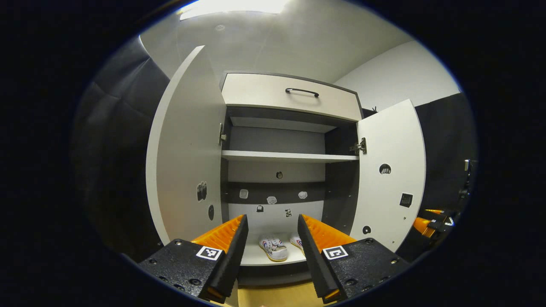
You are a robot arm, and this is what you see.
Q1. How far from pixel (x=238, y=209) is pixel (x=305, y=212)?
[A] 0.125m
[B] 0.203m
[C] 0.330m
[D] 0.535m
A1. [C] 0.330m

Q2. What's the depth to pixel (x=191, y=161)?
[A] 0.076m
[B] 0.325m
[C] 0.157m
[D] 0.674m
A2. [C] 0.157m

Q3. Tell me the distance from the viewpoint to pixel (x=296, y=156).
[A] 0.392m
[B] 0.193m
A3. [A] 0.392m

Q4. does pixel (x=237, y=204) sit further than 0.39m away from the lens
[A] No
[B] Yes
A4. [B] Yes

